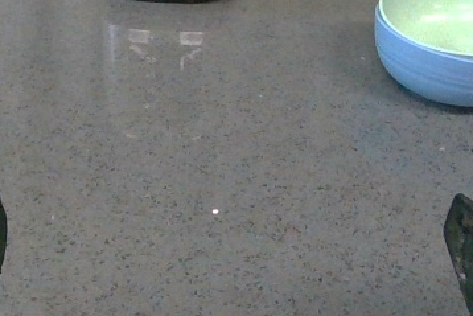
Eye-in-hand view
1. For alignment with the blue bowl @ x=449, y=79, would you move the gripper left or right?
right
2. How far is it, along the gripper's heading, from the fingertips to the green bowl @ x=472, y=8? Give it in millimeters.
about 357 mm
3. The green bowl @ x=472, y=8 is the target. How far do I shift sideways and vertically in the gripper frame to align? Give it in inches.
right 10.0 in, down 3.5 in
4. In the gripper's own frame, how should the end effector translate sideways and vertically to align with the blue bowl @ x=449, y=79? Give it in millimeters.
right 194 mm, down 108 mm
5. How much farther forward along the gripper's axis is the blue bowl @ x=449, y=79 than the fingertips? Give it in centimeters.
about 26.0 cm
